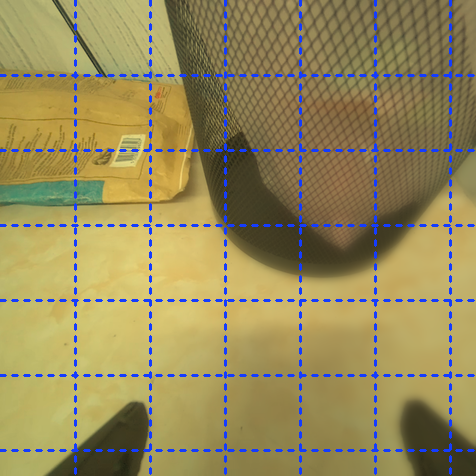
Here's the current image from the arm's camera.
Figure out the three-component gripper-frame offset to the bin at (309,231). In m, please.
0.021 meters to the right, 0.020 meters up, 0.094 meters forward.
